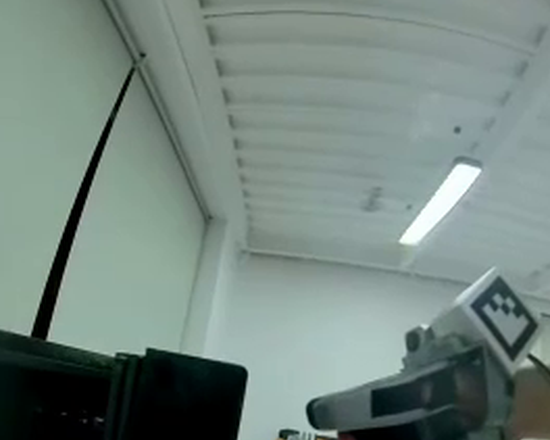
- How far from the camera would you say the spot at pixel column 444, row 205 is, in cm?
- 250.3 centimetres
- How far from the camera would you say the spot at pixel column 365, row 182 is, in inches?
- 120.1 inches
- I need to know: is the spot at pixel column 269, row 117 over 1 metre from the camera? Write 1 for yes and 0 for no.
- 1
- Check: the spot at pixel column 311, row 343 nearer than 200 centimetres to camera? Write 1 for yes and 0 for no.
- 0
